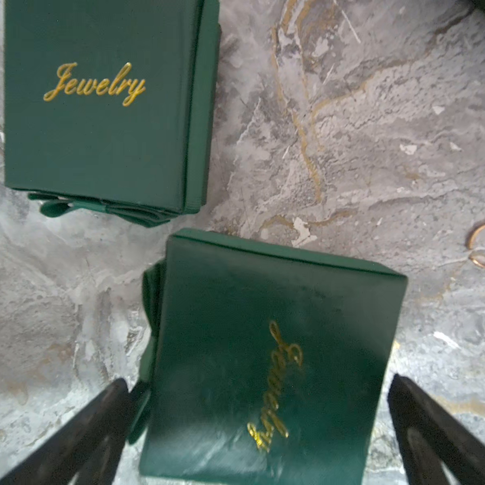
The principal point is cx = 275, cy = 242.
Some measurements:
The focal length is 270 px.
### in camera coordinates (x right, y down, z forward), what is the position of the marble? use cm.
(5.7, -5.7, 12.6)

